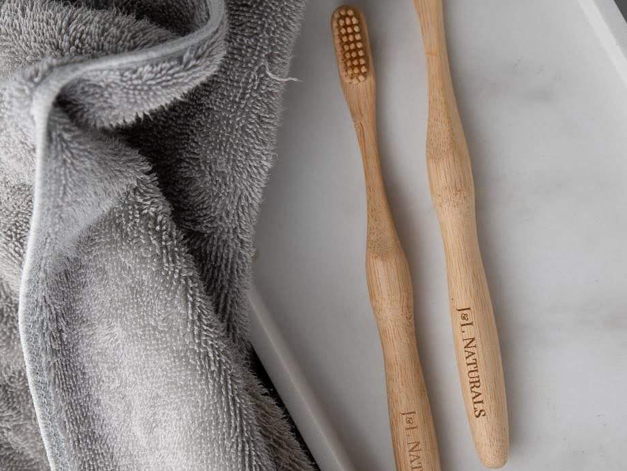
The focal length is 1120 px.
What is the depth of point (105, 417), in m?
0.355
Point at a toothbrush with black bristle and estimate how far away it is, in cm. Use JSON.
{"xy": [451, 193], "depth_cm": 36.6}
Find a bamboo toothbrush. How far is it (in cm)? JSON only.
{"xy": [392, 308], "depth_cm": 37.0}
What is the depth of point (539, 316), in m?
0.374
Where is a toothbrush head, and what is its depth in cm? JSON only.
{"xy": [351, 44], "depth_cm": 37.7}
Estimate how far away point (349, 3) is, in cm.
38.8
